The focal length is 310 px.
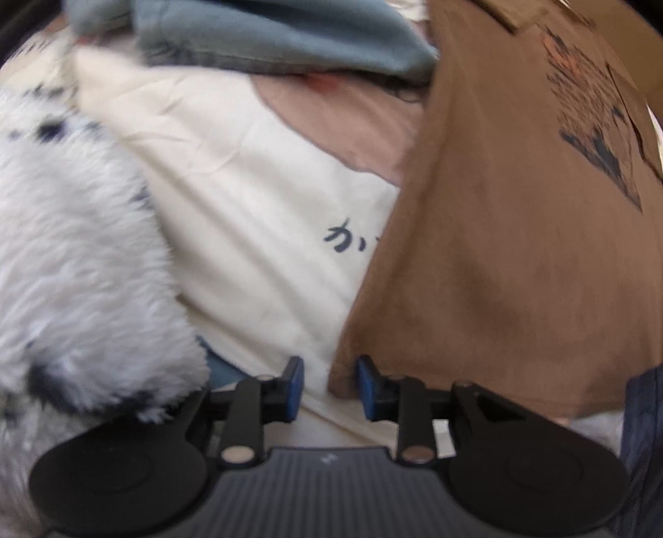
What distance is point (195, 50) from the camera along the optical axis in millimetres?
144

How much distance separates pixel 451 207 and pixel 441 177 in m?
0.022

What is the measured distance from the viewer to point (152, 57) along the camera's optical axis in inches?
5.61

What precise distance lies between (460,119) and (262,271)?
0.175m

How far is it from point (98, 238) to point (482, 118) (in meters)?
0.254

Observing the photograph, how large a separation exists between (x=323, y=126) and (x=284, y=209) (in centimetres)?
6.3

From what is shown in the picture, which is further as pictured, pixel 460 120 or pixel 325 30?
pixel 460 120

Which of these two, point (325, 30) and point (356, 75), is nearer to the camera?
point (325, 30)

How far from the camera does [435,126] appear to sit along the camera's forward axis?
0.177 m

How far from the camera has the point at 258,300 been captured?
6.61 inches

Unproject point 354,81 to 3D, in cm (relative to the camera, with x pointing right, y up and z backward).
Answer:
(1.9, 14.9, -18.3)

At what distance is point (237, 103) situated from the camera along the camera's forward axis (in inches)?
6.45

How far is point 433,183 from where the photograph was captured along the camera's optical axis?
18.3 centimetres

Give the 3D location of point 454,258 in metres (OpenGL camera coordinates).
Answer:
(0.079, 0.019, -0.182)

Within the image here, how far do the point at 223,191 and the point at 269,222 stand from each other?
0.108ft

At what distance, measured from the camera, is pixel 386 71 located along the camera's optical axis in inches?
6.65

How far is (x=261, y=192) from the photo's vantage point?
16.9 cm

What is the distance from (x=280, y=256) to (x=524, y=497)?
155mm

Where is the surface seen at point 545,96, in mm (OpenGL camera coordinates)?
(226, 200, -211)

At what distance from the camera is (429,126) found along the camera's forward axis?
17.5 cm
